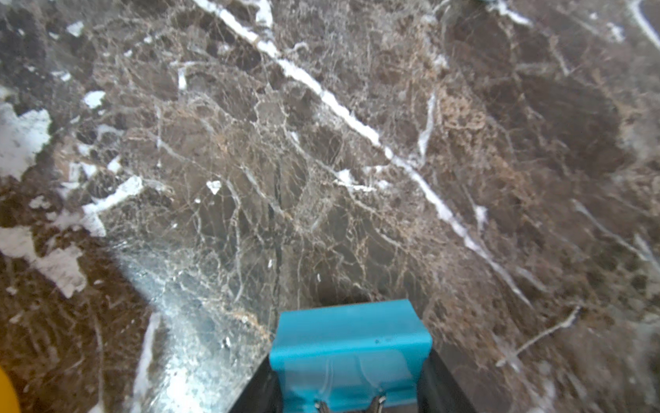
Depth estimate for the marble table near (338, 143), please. 13.6 centimeters
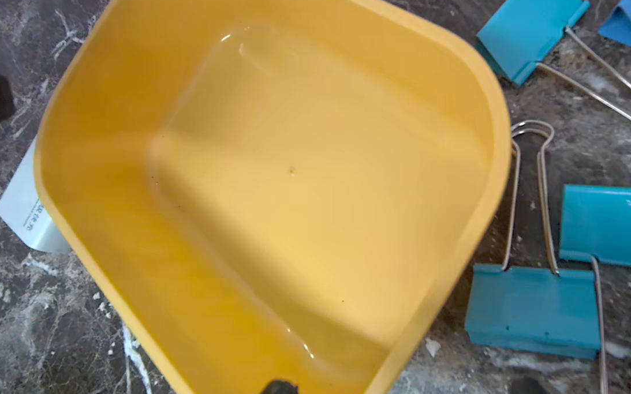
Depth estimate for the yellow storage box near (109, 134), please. 27.4 centimeters
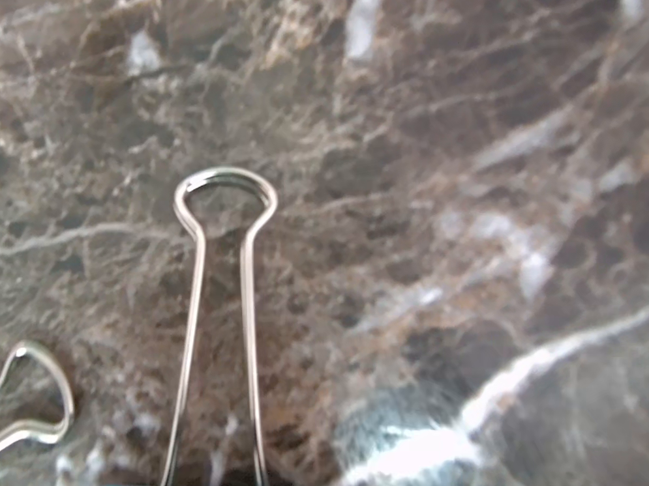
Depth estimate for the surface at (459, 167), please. 10.4 centimeters
